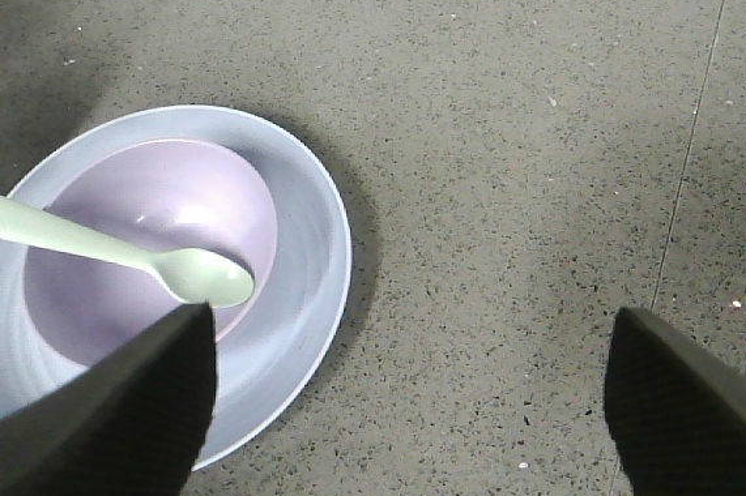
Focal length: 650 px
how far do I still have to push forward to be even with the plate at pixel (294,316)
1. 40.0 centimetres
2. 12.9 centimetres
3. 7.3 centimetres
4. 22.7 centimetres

4

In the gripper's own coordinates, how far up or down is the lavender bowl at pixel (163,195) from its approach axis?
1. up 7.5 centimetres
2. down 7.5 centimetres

2

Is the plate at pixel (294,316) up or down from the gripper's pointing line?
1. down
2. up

1

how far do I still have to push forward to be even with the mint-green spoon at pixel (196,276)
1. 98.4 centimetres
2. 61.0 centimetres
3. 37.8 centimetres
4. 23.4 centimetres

4

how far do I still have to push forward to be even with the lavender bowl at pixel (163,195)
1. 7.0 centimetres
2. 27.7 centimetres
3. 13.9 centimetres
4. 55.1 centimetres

2

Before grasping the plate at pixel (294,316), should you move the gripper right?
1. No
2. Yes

1

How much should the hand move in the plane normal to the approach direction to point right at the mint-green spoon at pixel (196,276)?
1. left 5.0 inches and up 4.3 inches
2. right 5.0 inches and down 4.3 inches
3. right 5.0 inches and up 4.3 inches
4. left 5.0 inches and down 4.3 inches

4

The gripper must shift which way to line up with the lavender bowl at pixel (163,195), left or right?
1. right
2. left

2

